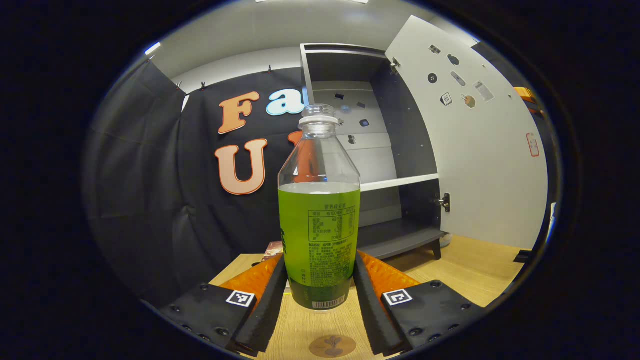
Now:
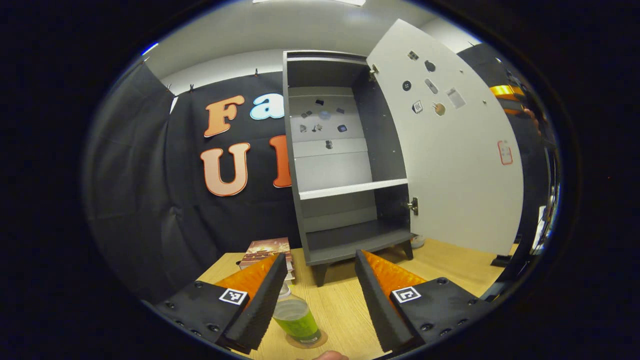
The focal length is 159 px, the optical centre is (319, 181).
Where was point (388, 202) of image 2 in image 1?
[414, 200]
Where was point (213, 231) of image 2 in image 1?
[227, 231]
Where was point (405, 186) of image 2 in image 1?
[435, 181]
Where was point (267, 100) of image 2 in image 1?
[283, 95]
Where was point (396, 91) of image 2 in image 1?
[422, 83]
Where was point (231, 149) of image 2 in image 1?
[247, 145]
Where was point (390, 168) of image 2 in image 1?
[418, 163]
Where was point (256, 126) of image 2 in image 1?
[273, 122]
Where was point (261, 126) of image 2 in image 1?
[278, 122]
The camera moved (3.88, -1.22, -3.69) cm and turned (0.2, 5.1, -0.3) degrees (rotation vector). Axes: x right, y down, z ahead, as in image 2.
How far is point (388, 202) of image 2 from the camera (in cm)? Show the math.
In image 1: (414, 200)
Lens distortion: too large to triangulate
Depth by eye ≈ 58.2 cm
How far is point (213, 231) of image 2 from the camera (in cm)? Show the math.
In image 1: (227, 231)
Lens distortion: too large to triangulate
Depth by eye ≈ 73.2 cm
